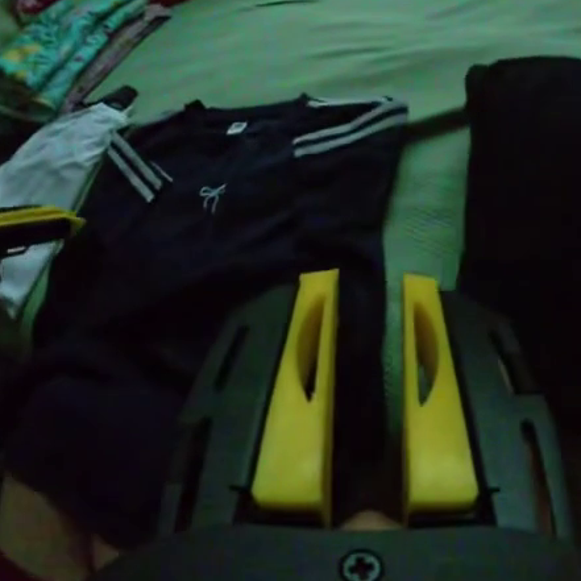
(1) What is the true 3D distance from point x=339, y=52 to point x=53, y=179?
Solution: 0.528 m
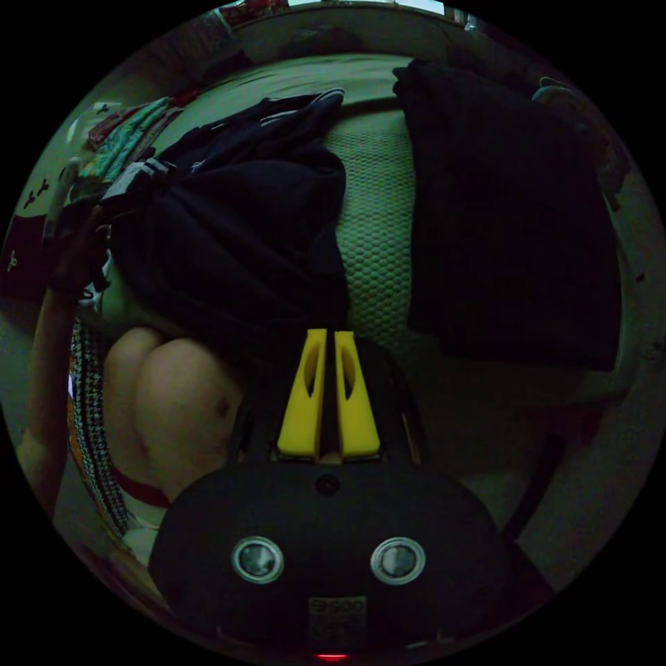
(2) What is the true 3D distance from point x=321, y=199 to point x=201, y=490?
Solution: 0.197 m
